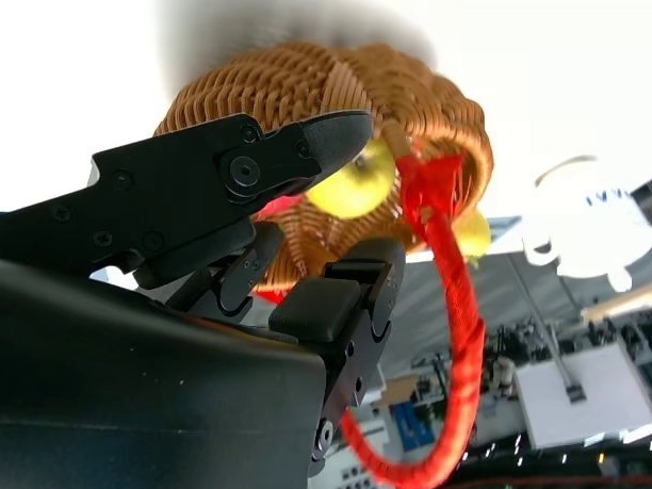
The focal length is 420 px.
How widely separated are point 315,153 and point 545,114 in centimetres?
30.8

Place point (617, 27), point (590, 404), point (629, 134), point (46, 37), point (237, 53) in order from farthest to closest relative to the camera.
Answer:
1. point (590, 404)
2. point (629, 134)
3. point (617, 27)
4. point (237, 53)
5. point (46, 37)

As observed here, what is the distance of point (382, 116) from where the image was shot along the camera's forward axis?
6.54 inches

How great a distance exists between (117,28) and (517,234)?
1.829 feet

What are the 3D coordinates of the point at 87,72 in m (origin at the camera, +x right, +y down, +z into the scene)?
(-0.118, -0.085, 0.207)

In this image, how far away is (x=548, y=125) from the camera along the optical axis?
0.351m

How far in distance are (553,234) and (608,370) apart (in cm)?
116.7

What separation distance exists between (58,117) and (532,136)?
0.354 meters

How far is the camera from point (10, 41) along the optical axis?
0.184 m

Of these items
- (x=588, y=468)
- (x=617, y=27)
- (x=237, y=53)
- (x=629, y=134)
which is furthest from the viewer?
(x=588, y=468)

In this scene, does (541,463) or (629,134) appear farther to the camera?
(541,463)

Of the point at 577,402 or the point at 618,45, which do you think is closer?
the point at 618,45

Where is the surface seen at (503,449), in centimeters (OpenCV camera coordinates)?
(185.1, 213.7, 434.0)

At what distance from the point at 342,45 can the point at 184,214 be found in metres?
0.182

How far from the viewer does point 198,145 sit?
0.085 m

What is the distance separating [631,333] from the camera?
4672mm

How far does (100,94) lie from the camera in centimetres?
22.0

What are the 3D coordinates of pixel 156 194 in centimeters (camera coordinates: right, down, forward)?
(-3.2, -0.9, 7.9)

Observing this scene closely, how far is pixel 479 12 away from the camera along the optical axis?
0.752 ft

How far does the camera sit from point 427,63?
25.5 cm

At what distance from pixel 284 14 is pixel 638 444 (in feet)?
18.458

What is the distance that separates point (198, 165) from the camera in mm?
84
